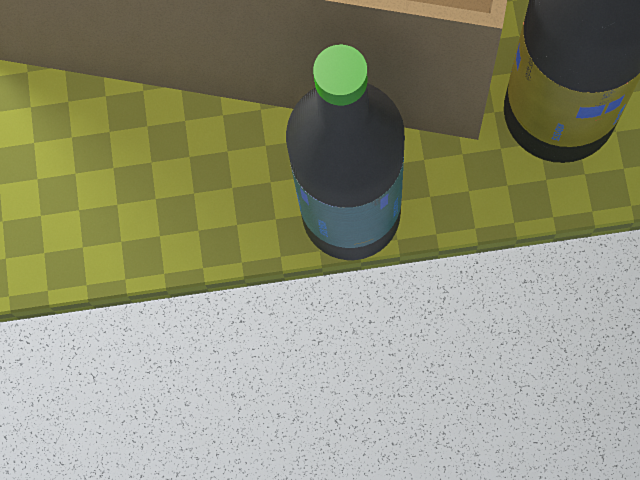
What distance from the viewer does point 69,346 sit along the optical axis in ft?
6.581

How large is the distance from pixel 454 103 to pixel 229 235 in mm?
201

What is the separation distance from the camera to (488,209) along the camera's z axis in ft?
3.491

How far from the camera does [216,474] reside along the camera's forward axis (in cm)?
195.2

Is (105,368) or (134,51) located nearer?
(134,51)

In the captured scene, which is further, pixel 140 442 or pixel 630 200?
pixel 140 442

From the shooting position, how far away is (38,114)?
1.099m

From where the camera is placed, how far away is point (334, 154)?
0.851 m

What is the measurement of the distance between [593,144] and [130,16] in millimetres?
354

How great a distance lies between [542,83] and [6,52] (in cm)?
42.6

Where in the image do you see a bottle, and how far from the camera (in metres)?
(347, 158), 0.853 metres

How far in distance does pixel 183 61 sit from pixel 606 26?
0.338 m

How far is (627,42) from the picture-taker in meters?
0.843

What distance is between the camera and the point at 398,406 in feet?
6.446

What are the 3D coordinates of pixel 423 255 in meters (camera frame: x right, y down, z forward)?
(0.079, 0.012, 1.067)

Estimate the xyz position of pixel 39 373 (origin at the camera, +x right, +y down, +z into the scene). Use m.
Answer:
(-0.403, 0.192, 1.998)

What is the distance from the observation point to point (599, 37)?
84.0 centimetres
